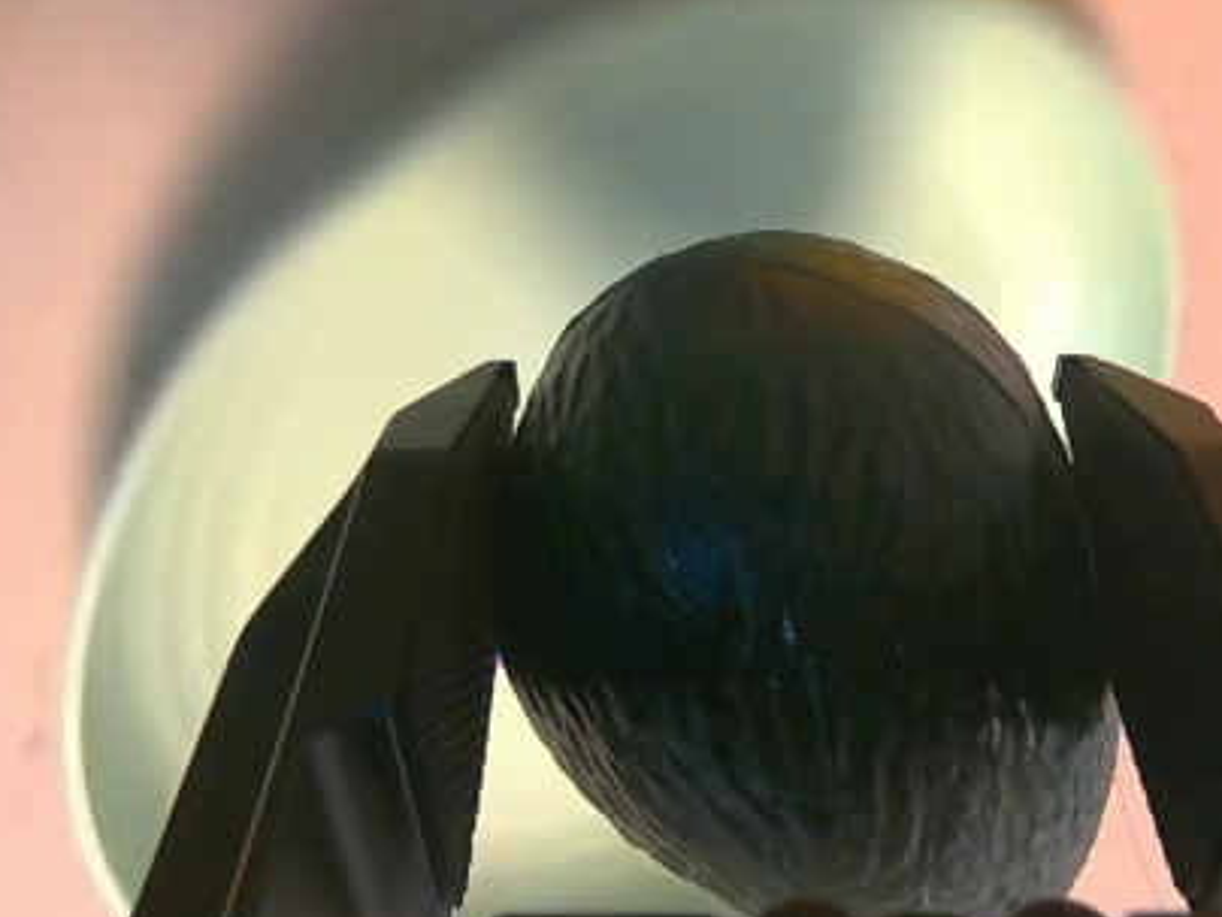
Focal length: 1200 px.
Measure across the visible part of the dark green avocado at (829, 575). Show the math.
Physical size ~ 5.2 cm
Edge pixels: (497, 575), (1090, 575)
Size in pixels = 1090 - 497 = 593 px
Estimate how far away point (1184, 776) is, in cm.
9.1
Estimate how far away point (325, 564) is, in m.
0.091
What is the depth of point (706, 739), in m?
0.097
